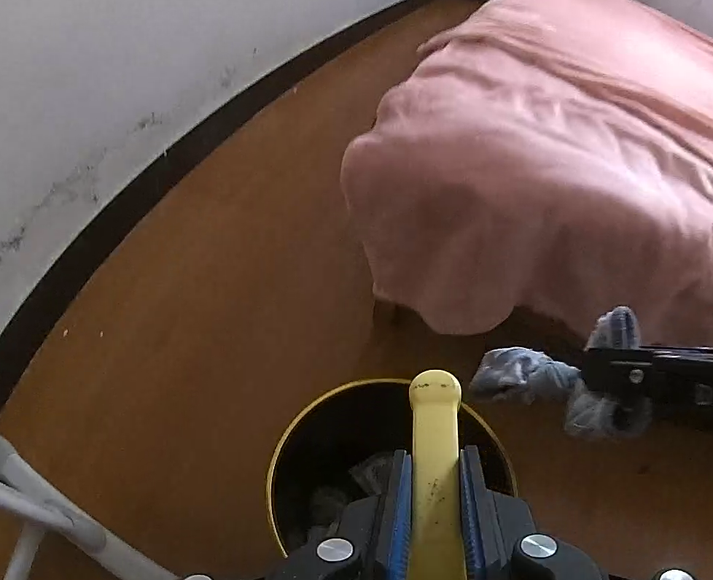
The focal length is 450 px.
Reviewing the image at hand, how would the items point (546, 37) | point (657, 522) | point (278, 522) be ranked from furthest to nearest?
point (546, 37) → point (657, 522) → point (278, 522)

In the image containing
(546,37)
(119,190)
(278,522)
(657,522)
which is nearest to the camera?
(278,522)

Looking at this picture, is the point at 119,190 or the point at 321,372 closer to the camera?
the point at 321,372

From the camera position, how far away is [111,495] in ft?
1.846

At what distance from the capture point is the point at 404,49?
159.1 cm

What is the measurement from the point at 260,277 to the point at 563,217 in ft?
1.921

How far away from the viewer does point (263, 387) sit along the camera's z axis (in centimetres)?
69.5

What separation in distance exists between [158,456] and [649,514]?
2.712 ft

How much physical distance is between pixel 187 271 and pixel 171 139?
0.337 m

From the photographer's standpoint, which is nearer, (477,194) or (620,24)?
(477,194)

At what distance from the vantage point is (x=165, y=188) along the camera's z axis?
0.955 meters

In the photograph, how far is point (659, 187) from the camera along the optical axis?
425 mm

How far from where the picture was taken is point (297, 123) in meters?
1.167

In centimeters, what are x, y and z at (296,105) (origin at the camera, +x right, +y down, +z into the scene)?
(-18.9, -54.1, 123.1)

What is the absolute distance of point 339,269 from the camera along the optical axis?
2.802 feet

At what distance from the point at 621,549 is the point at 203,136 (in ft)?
4.018

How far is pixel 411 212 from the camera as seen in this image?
433 millimetres

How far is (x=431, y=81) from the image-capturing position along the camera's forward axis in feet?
1.663

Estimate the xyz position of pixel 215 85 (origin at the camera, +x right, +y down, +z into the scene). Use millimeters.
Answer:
(-358, -504, 985)

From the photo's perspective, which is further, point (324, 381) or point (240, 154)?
point (240, 154)

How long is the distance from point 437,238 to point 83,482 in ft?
2.089

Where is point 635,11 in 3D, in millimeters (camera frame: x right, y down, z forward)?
(954, -1097, 1191)

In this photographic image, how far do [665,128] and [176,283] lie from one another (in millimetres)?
901
